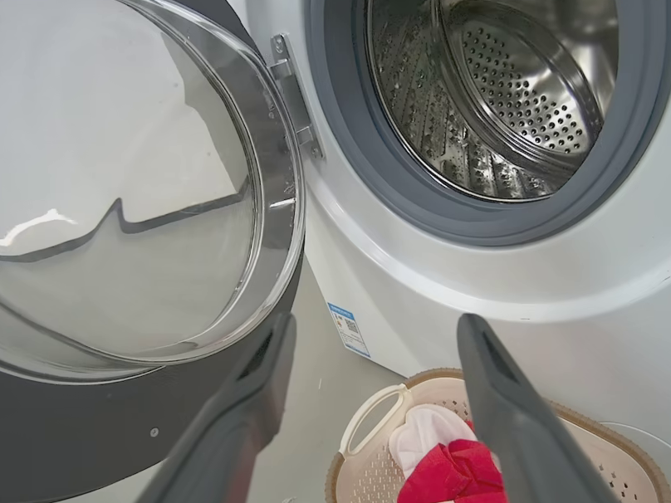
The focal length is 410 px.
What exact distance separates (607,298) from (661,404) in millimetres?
120

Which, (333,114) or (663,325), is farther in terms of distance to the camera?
(333,114)

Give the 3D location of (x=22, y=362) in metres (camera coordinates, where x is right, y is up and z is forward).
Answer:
(-0.223, -0.079, 0.291)

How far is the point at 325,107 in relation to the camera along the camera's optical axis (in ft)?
1.69

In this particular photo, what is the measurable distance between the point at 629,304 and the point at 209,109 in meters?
0.43

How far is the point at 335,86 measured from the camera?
0.49 m

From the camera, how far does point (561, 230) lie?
36.0 cm

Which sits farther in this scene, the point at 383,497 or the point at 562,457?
the point at 383,497

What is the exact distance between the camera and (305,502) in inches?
22.91

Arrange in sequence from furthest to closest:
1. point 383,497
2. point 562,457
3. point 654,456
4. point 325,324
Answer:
point 325,324, point 383,497, point 654,456, point 562,457

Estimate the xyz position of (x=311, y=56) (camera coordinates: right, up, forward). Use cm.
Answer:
(-2.7, 22.0, 48.7)

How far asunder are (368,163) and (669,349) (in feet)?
1.20

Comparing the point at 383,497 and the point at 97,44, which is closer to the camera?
the point at 97,44

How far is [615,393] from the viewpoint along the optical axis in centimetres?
37.5

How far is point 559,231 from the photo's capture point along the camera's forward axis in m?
0.36

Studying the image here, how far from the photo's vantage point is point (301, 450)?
0.67 metres

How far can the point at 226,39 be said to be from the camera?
1.401 feet

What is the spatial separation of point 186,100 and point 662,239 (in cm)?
43.4

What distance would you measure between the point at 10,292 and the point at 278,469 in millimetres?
501

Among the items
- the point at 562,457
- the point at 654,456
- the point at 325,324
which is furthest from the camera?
the point at 325,324

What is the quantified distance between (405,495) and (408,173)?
1.323 ft

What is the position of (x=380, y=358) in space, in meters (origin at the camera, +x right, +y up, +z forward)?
(0.083, -0.198, 0.729)

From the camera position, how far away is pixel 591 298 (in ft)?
1.18
